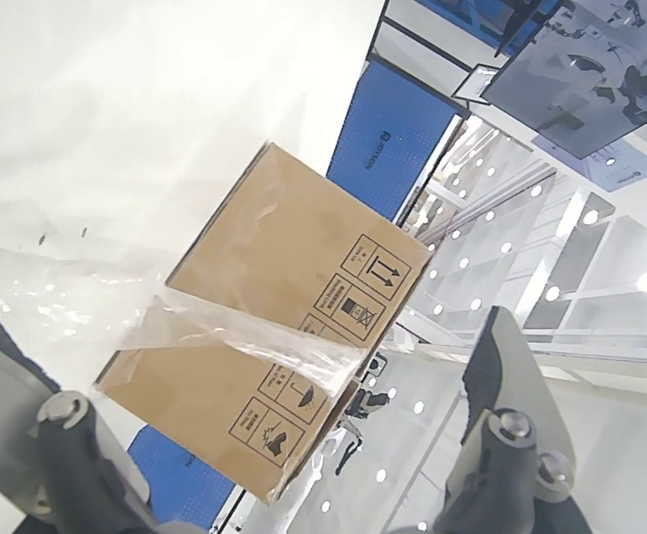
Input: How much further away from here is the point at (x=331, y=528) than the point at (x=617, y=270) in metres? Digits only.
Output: 1.62
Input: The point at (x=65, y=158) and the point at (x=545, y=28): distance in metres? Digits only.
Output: 2.72
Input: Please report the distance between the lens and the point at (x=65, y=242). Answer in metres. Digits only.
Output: 0.15
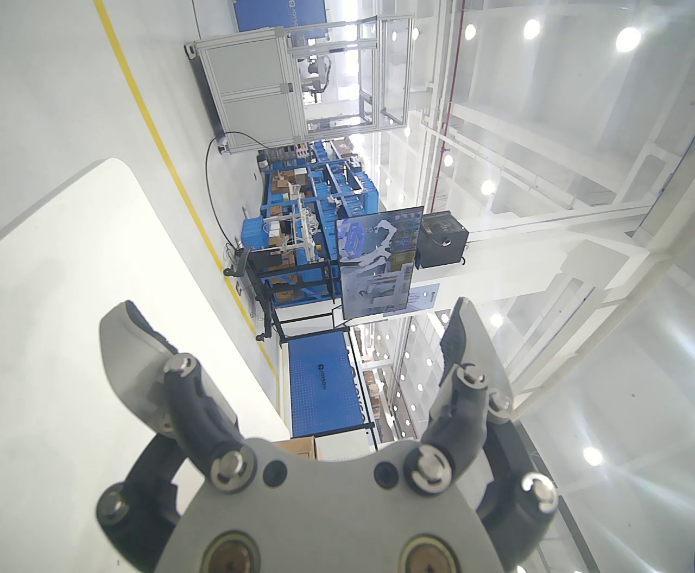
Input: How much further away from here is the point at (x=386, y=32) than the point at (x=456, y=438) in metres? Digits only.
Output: 2.51
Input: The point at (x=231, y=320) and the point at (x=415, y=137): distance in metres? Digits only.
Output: 5.23
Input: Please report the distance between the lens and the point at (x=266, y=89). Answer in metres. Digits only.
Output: 2.47
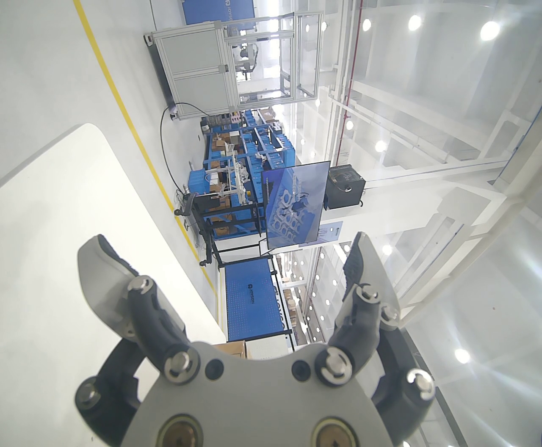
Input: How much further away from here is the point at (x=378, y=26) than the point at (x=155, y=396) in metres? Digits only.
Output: 3.77
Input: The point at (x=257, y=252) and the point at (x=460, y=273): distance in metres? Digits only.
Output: 4.22
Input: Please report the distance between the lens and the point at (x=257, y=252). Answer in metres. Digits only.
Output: 4.15
